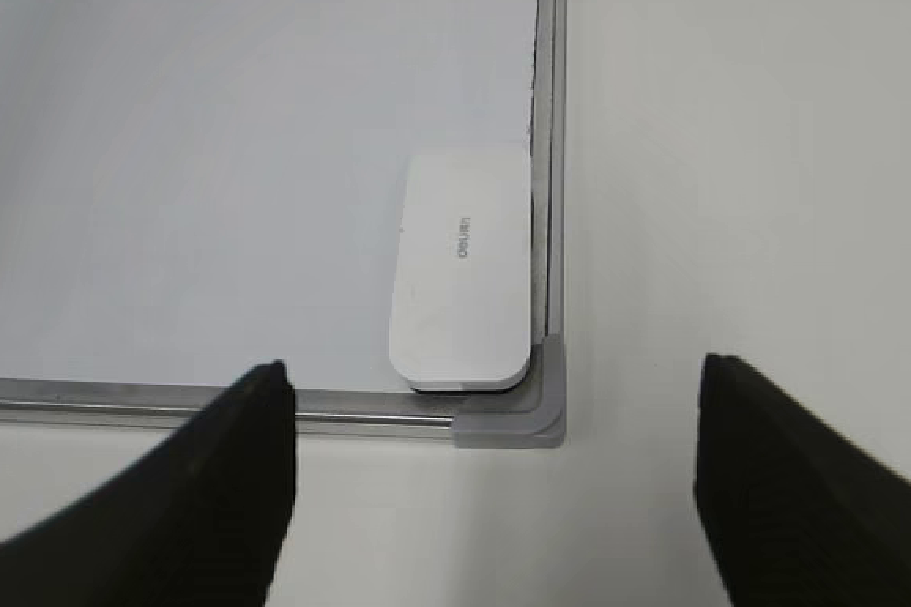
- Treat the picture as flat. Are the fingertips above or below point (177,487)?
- above
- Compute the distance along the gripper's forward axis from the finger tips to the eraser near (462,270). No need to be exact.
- 22 centimetres
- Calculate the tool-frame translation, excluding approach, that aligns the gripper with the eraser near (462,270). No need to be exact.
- left by 1 centimetre, then down by 8 centimetres
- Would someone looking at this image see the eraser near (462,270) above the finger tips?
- yes
